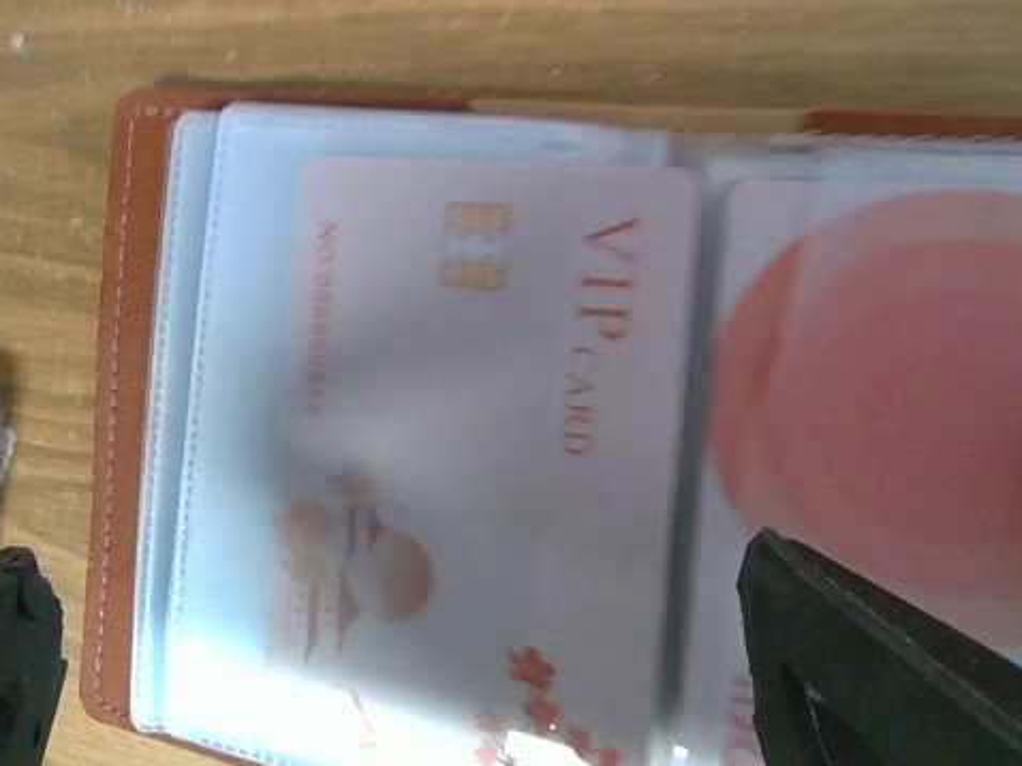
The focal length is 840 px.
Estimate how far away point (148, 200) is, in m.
0.13
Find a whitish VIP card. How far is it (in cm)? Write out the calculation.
Location: (482, 420)
Edges: (282, 463), (672, 494)
Size in pixels = √((672 − 282)² + (494 − 463)²) = 391 px
True size ≈ 5.3 cm
Depth = focal length × true size ÷ size in pixels = 840 × 5.3 ÷ 391 = 11.4 cm
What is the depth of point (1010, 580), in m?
0.10
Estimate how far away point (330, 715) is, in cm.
11.9
